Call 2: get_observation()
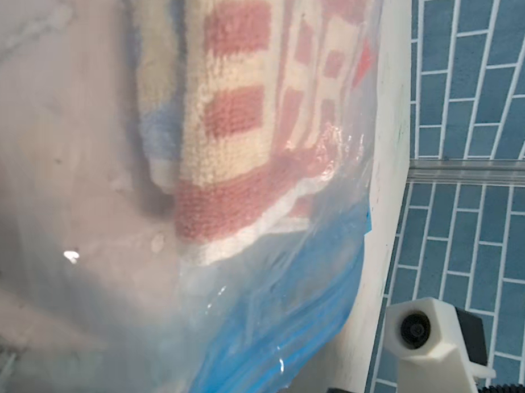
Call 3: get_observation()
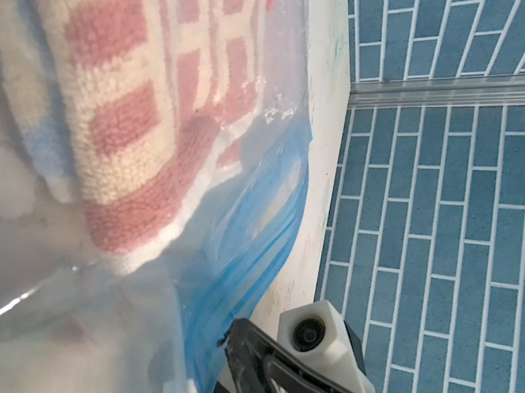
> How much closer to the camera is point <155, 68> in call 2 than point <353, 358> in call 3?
0.096 metres
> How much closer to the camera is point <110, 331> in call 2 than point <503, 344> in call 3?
0.573 metres
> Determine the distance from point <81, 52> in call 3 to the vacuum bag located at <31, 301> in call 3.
0.060 metres
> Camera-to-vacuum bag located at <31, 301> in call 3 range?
0.090 metres
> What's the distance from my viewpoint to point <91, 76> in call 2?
0.084 metres
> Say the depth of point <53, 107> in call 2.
0.076 metres
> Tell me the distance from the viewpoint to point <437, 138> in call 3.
0.816 metres
